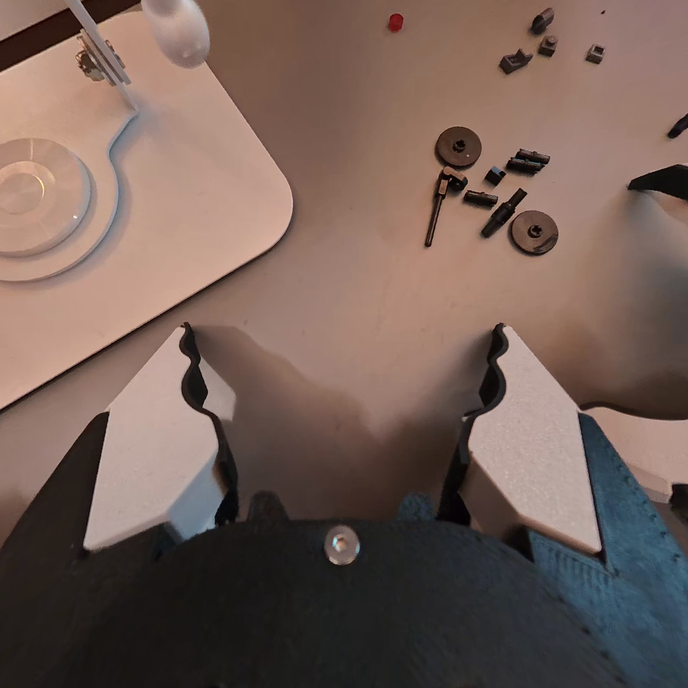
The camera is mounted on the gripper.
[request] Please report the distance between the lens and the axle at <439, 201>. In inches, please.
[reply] ~5.8in
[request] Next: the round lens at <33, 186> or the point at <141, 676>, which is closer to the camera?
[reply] the point at <141, 676>
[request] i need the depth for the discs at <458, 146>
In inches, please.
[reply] ~6.2in
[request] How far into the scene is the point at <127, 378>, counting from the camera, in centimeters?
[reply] ~13.9cm
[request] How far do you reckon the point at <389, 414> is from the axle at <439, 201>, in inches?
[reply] ~4.3in
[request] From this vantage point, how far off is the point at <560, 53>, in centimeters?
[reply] ~16.5cm
